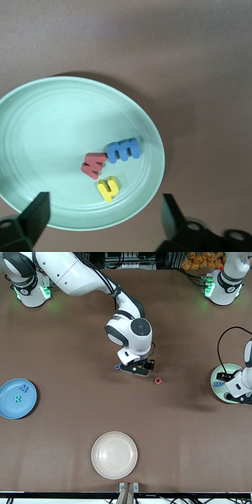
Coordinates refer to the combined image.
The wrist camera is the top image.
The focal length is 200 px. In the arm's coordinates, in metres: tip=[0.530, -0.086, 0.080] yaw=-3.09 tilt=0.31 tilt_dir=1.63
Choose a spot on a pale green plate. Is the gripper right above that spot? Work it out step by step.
Pale green plate: pixel (44, 136)
Spot straight below the gripper: (109, 156)
Error right in the picture ≈ -0.075 m
Error up in the picture ≈ 0.023 m
Picture right, in the arm's axes = (cos(yaw), sin(yaw)) = (cos(-3.09), sin(-3.09)) = (-0.999, -0.052)
Picture up, in the arm's axes = (-sin(yaw), cos(yaw)) = (0.052, -0.999)
Move = error right × picture right + error up × picture up = -0.075 × (-0.999, -0.052) + 0.023 × (0.052, -0.999) = (0.076, -0.019) m
Target = tip + move = (0.530, -0.086) + (0.076, -0.019) = (0.606, -0.105) m
Length of the move = √(0.076² + (-0.019)²) = 0.078 m
Lined up (within 0.02 m)? 0.078 ≥ 0.02, so no
